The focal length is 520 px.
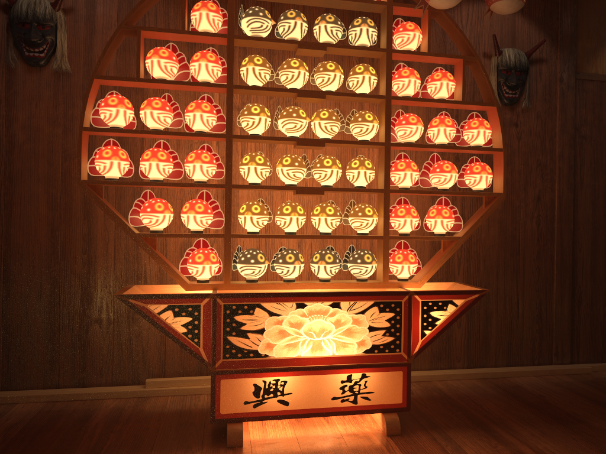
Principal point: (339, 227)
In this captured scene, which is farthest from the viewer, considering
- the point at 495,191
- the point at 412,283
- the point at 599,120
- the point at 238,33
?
the point at 599,120

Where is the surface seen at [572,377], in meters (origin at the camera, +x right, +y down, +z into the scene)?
(1.43, 0.92, 3.20)

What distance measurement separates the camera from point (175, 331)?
2144 millimetres

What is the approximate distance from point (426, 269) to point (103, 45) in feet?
6.75

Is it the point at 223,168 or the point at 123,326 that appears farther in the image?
the point at 123,326

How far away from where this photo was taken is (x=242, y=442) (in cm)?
214

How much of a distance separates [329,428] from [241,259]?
2.80ft

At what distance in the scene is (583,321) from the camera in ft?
11.2

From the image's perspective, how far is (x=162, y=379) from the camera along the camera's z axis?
2.77m

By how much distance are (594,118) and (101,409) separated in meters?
3.35

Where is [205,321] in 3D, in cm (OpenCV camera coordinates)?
(-56, 39, 217)

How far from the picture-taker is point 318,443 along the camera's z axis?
2.18m

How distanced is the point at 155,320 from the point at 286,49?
1346 mm

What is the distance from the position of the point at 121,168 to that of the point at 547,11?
9.03 ft

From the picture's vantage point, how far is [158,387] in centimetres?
275

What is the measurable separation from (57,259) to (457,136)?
2.16 metres

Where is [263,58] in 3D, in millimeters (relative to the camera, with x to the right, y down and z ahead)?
(-344, -759, 2351)

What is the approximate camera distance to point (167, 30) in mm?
2248

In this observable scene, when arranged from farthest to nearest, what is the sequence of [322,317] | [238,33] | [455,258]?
[455,258]
[238,33]
[322,317]

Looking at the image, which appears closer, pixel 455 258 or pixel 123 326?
pixel 123 326

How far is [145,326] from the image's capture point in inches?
112

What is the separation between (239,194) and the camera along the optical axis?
2932 mm

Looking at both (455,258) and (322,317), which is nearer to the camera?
(322,317)
